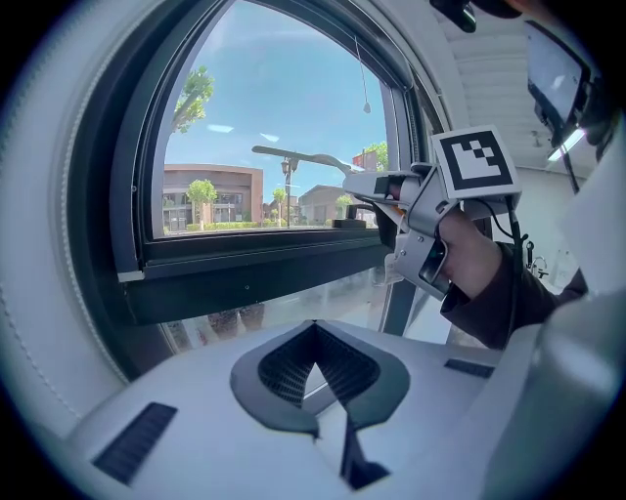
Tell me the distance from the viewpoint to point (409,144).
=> Around 50.3 cm.
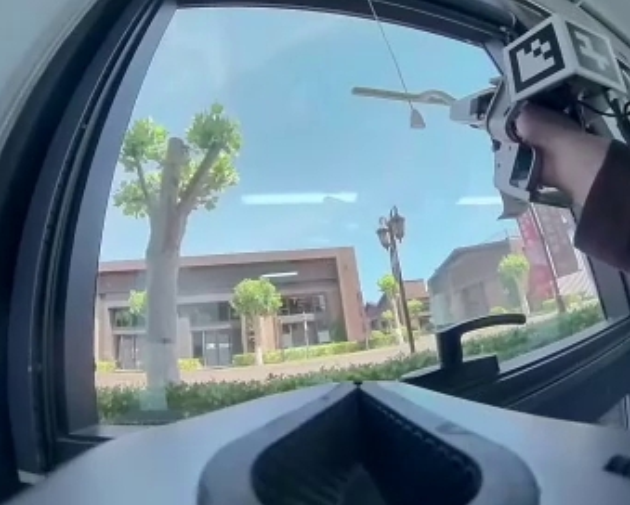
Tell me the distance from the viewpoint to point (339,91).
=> Around 43.0 cm.
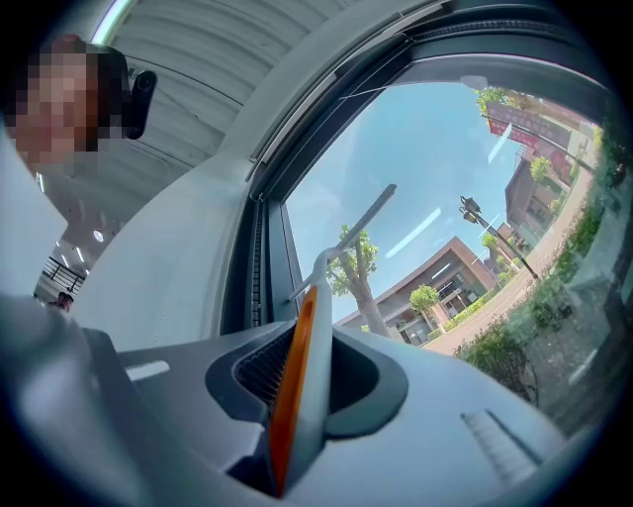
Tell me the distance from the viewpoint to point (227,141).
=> Around 92.2 cm.
